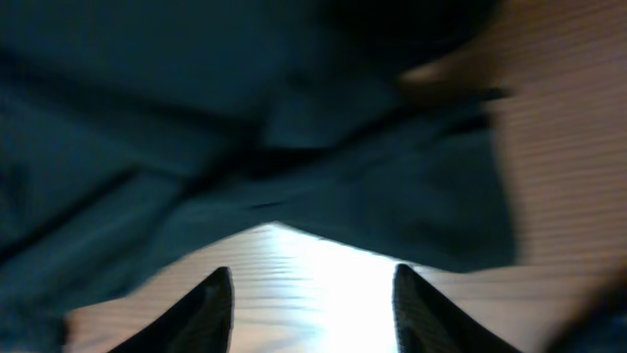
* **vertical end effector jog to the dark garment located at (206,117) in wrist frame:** Up by 2.3 centimetres
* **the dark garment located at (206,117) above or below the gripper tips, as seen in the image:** Above
